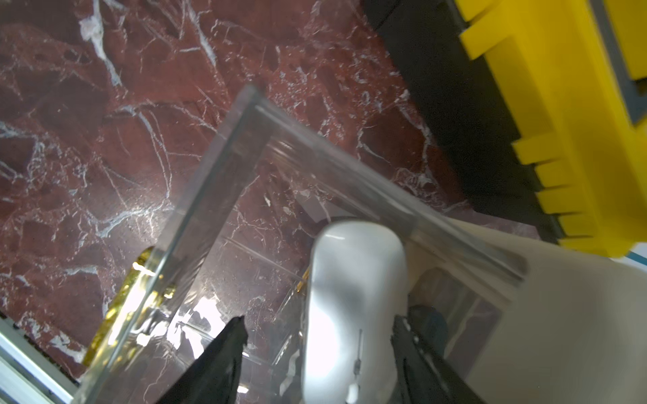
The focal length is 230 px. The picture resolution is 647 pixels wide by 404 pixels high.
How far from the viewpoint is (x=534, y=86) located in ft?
0.569

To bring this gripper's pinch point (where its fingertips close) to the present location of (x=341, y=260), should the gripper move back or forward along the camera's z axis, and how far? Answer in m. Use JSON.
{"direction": "forward", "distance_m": 0.032}

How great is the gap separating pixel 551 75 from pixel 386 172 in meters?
0.180

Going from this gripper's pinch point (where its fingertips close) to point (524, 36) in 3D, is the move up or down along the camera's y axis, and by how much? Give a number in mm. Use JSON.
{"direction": "up", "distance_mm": 159}

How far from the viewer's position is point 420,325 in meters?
0.142

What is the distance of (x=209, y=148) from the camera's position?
0.881ft

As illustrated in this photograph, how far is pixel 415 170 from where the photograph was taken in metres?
0.331

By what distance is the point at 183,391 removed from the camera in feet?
0.197

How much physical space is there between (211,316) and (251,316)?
0.164ft

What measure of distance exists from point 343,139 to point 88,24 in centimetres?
30.1

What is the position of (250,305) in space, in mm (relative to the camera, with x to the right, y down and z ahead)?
(-89, 132, 301)

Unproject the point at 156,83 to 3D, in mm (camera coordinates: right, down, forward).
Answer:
(-182, -122, 256)

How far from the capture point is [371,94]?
0.307 m

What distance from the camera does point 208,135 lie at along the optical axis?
27.2cm

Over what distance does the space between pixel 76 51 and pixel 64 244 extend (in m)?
0.195

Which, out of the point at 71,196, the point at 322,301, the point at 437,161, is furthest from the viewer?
the point at 437,161

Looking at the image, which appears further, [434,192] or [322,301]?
[434,192]

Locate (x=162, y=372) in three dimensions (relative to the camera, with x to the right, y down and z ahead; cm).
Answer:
(-19.5, 20.4, 28.6)

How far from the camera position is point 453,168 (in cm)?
33.4

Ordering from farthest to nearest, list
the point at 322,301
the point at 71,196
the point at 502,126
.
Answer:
1. the point at 71,196
2. the point at 502,126
3. the point at 322,301

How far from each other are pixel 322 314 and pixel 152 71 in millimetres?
299

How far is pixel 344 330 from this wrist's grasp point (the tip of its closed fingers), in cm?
4.0

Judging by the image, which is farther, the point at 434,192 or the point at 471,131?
the point at 434,192

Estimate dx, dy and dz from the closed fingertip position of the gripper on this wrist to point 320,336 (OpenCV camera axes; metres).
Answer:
(0.001, 0.021, 0.032)

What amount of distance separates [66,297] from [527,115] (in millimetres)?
495

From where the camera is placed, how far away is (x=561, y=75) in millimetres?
163

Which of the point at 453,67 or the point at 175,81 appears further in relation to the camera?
the point at 175,81
